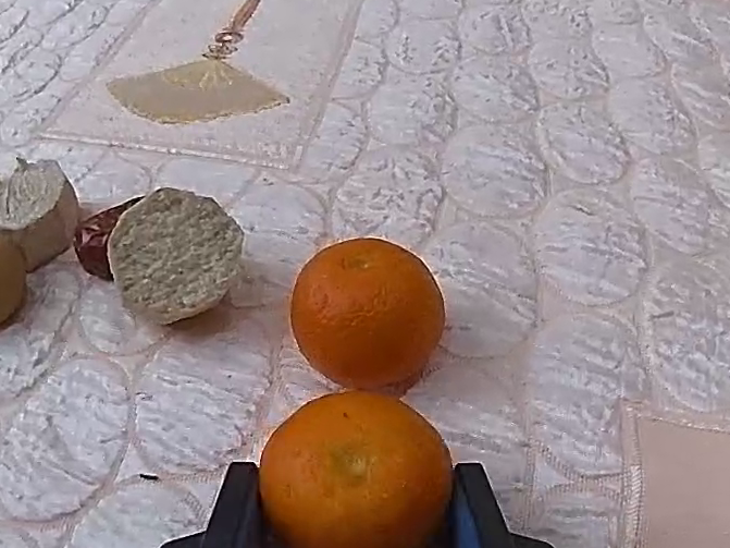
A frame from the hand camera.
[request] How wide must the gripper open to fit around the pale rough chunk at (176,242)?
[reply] About 0.031 metres, judging by the image.
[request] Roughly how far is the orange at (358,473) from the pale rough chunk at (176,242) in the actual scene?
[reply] It's about 0.072 metres.
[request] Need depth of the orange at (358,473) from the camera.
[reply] It's roughly 0.106 metres from the lens.
